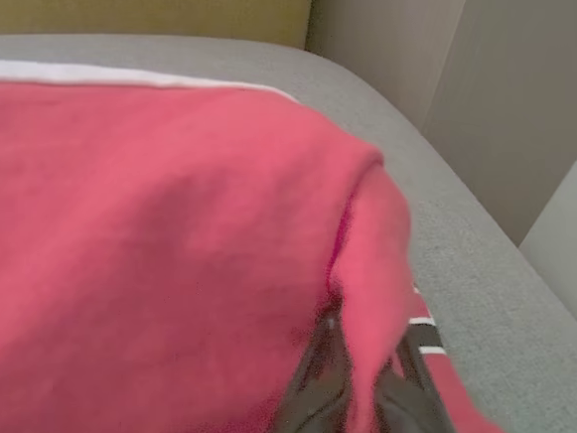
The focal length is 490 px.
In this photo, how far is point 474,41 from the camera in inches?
14.30

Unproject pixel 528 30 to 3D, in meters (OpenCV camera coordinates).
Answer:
(0.185, -0.144, 0.373)

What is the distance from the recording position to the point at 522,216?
1.803 ft

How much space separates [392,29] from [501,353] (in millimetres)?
311

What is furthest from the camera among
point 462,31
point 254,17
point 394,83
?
point 254,17

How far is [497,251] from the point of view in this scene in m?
0.244

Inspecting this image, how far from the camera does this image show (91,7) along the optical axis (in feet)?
1.400

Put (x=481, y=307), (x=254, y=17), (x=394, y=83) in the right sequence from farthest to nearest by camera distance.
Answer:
(x=254, y=17) > (x=394, y=83) > (x=481, y=307)

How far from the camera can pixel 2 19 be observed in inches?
16.69

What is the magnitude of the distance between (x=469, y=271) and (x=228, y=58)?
0.232 m

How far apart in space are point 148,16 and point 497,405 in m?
0.409

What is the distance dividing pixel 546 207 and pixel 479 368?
1.461 ft

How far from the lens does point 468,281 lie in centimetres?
22.1

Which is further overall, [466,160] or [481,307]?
[466,160]

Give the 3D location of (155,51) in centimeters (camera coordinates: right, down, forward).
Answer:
(-8.7, -10.9, 35.4)

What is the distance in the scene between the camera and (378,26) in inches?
17.10

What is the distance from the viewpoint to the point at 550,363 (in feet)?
0.617

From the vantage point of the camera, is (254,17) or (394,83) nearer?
(394,83)

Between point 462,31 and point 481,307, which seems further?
point 462,31

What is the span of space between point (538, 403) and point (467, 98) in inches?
11.29

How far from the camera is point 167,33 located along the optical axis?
1.498ft

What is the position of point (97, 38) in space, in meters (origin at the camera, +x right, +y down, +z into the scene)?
(-0.126, -0.118, 0.361)

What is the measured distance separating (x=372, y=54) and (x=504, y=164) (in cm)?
16.7
